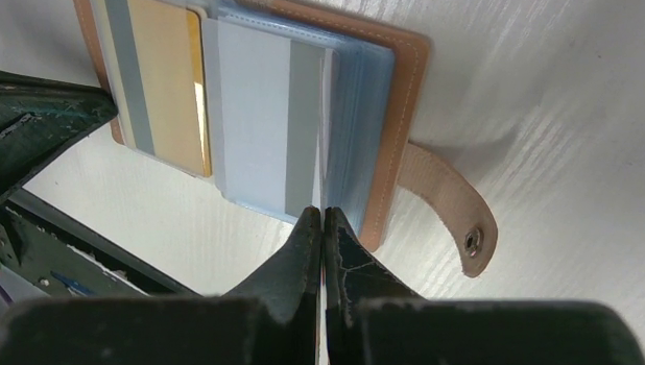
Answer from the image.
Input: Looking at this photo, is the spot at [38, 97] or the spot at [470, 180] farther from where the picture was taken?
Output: The spot at [38, 97].
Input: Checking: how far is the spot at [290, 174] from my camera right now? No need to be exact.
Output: 19 cm.
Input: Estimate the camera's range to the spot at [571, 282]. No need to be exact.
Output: 18 cm.
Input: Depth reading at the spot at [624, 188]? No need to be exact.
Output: 15 cm.
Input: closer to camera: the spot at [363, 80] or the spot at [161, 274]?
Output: The spot at [363, 80].
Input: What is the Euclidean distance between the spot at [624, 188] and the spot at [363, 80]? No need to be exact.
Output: 9 cm.
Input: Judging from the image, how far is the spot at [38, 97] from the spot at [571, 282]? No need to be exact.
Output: 24 cm.
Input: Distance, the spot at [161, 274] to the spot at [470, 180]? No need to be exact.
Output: 25 cm.
